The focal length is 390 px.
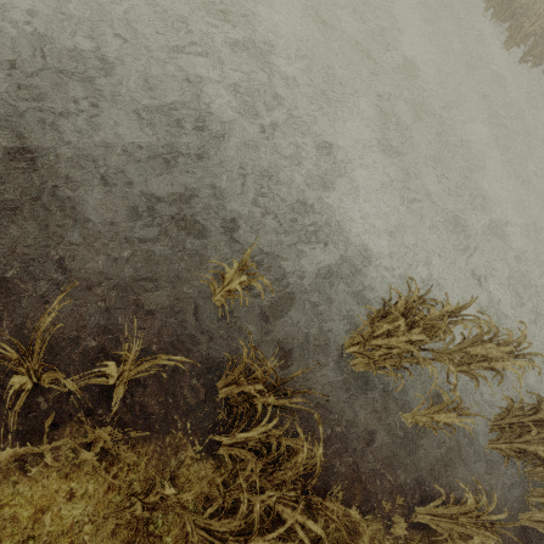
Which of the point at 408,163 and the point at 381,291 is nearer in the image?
the point at 381,291

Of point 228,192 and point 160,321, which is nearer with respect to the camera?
point 160,321

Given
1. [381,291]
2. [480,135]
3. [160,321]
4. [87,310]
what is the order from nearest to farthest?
[87,310]
[160,321]
[381,291]
[480,135]

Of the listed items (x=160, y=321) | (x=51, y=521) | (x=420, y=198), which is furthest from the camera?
(x=420, y=198)

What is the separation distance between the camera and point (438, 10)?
13140 millimetres

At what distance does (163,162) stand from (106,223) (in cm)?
135

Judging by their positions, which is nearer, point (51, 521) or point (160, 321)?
point (51, 521)

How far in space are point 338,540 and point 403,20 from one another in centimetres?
1363

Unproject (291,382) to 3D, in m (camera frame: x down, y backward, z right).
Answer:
(1.50, -5.55, 0.28)

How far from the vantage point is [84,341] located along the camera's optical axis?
4.64m

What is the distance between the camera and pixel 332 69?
8906 mm

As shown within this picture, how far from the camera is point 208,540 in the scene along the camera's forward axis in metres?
4.09

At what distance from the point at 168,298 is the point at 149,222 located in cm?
113

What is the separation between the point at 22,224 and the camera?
4.78 metres

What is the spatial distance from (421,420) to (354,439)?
998mm

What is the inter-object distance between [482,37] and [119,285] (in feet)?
54.1

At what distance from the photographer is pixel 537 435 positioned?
5.85 m

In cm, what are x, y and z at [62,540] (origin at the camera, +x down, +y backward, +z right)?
(246, -401, -192)

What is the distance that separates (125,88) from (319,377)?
5.40 m

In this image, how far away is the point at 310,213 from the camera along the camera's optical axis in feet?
22.6

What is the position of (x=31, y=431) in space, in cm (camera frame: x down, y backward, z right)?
(154, -417, -236)

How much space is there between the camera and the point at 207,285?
18.1 feet

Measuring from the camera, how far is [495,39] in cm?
1448
